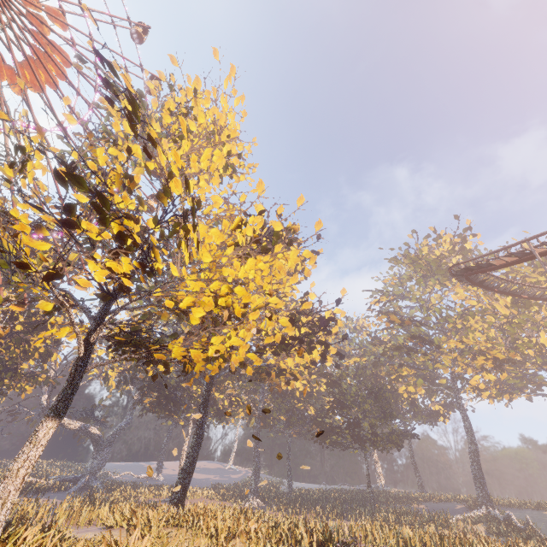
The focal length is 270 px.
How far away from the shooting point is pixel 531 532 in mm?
24172

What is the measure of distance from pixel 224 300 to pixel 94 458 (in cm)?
5281

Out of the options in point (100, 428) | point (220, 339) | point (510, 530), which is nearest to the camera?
point (220, 339)

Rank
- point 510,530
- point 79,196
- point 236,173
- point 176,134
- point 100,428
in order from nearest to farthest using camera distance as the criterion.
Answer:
point 79,196 < point 176,134 < point 236,173 < point 510,530 < point 100,428

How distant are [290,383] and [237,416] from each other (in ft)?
70.9

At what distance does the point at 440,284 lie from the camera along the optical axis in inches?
1843

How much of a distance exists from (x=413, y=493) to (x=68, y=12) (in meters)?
78.6

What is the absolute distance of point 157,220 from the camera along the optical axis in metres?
7.47

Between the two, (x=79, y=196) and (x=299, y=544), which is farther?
(x=299, y=544)

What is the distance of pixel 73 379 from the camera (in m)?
8.95

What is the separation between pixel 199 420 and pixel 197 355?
622 inches

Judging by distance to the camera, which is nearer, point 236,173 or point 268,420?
point 236,173

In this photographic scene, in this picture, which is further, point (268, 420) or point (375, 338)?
point (375, 338)

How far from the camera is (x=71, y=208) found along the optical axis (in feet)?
19.1

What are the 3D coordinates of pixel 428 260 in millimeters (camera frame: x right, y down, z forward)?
(26073, -2227, 45969)

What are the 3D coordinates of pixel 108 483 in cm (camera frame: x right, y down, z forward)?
(-2669, 3404, 4438)

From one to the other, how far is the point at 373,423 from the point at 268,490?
2242cm

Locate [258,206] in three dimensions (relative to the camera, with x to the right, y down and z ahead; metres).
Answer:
(-0.70, -3.12, 12.71)

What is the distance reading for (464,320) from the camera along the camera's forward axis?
3881 cm

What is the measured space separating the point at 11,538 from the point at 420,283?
5411cm

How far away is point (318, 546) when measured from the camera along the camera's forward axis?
46.7 feet

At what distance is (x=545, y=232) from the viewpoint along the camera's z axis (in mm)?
16031

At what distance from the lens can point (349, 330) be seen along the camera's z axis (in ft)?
219
